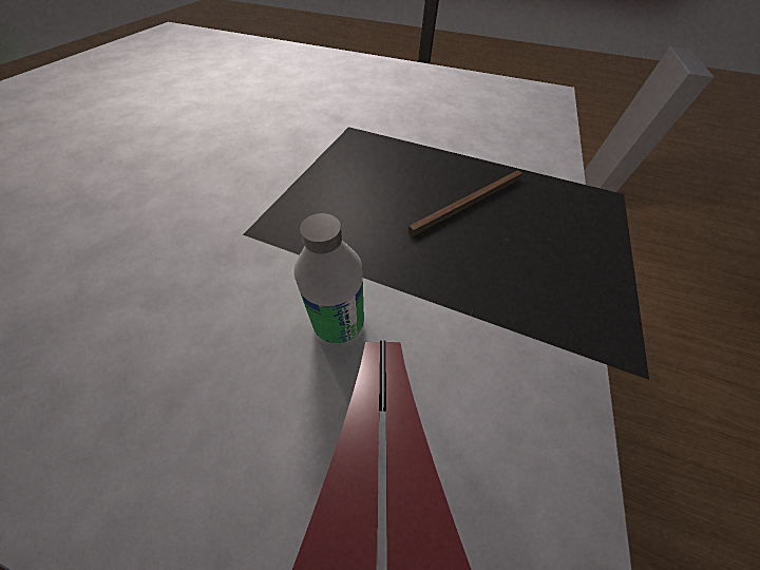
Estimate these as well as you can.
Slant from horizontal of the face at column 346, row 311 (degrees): 90
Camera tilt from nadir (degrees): 35
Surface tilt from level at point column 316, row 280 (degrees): 62
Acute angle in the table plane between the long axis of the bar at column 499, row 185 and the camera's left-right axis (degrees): 36
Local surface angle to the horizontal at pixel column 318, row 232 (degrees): 0
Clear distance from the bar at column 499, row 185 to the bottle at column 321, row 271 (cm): 15.0
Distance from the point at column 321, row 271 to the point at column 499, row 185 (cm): 40.0
